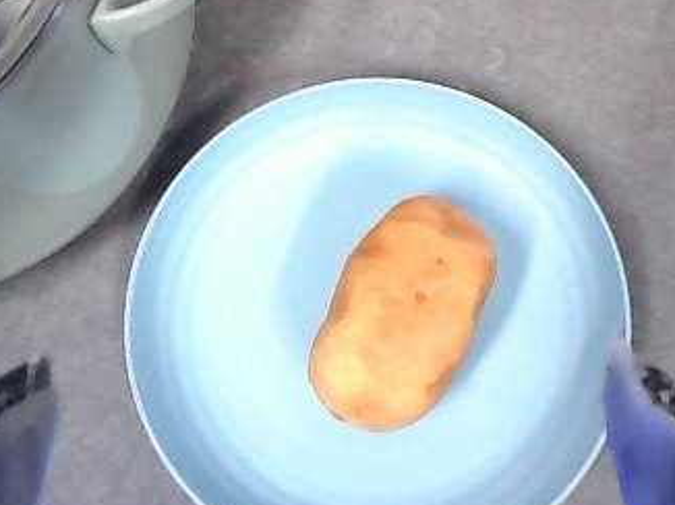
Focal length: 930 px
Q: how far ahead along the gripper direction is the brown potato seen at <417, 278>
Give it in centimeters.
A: around 19.1 centimeters
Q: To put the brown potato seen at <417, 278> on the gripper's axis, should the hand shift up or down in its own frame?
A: down
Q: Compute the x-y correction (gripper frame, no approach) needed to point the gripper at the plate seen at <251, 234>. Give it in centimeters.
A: 3.6 centimeters to the left and 8.6 centimeters down
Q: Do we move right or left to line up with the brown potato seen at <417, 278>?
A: right
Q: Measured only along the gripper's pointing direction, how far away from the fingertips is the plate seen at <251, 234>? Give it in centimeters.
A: around 25.4 centimeters
